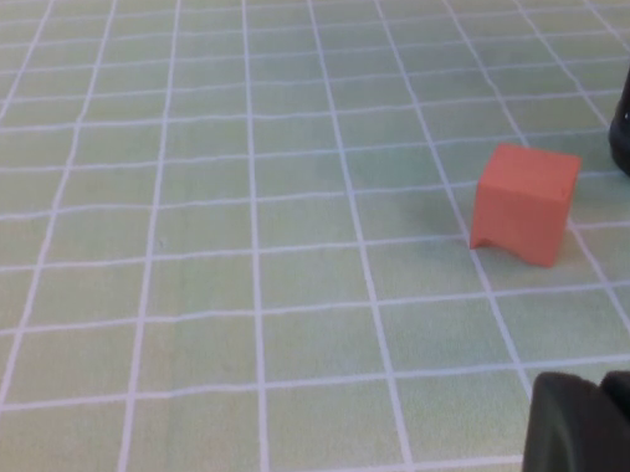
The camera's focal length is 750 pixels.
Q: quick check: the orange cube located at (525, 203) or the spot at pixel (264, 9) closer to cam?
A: The orange cube located at (525, 203)
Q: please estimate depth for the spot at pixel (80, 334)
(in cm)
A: Around 30.0 cm
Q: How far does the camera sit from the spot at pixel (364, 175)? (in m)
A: Around 0.380 m
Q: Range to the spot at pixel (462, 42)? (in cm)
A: Around 49.3 cm
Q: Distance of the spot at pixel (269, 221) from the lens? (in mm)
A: Around 354 mm
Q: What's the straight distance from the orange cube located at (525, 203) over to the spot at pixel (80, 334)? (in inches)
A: Around 7.4 in
